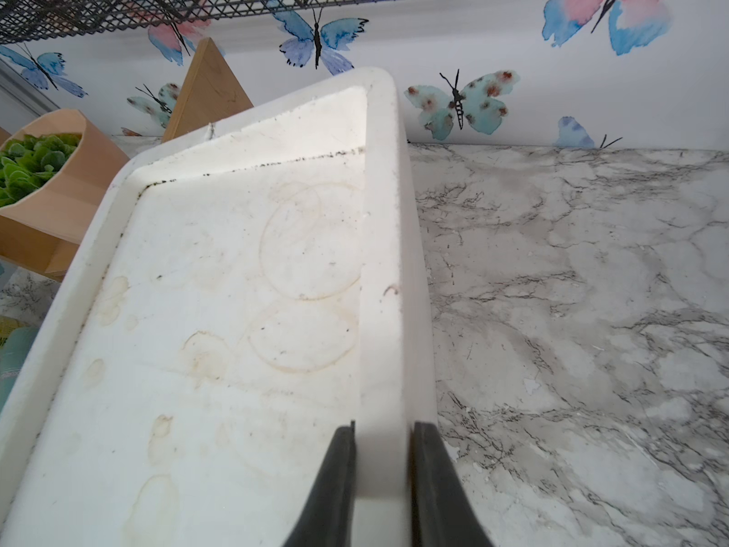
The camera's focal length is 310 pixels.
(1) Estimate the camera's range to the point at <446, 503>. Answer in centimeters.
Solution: Roughly 6.5 cm.
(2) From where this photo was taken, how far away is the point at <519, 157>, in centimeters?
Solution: About 42.5 cm.
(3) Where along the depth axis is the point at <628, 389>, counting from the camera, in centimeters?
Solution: Depth: 29.3 cm.
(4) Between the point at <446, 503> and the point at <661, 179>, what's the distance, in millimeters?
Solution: Around 482 mm, point to point.
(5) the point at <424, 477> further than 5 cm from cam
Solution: Yes
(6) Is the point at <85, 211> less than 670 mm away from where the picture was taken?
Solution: Yes
